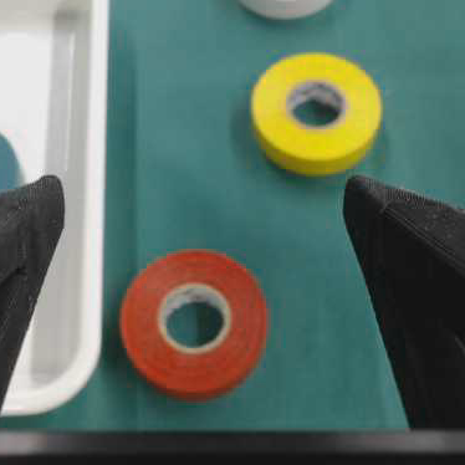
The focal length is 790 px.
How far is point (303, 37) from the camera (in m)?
0.52
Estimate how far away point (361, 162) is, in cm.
46.6
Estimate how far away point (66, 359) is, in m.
0.41
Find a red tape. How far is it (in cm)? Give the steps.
Pixel: (202, 373)
Edges: (143, 271), (247, 375)
Size in the image = √((247 − 143)² + (375 − 271)²) = 147 px
True size ≈ 7.6 cm
Depth = focal length × true size ÷ size in the image = 790 × 7.6 ÷ 147 = 40.8 cm
